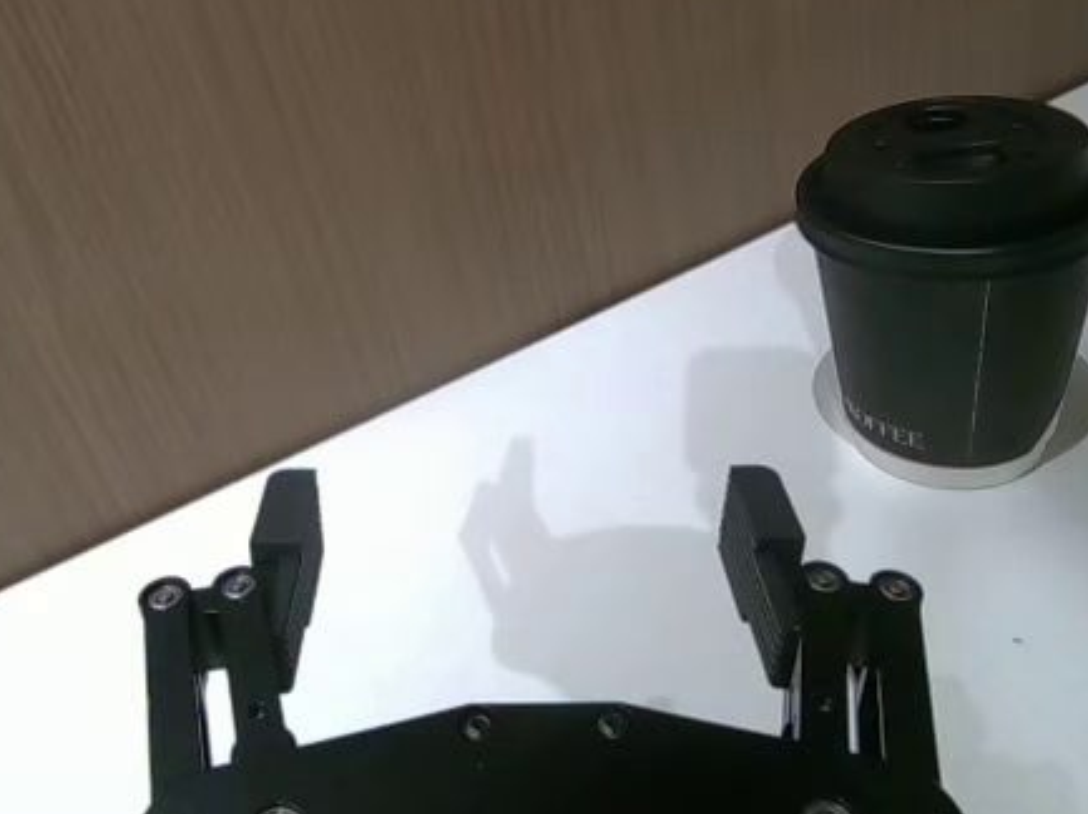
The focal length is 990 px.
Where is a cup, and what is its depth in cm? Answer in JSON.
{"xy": [966, 295], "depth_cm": 26.4}
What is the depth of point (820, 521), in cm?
31.4
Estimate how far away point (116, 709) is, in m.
0.307
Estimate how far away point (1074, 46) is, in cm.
54.0
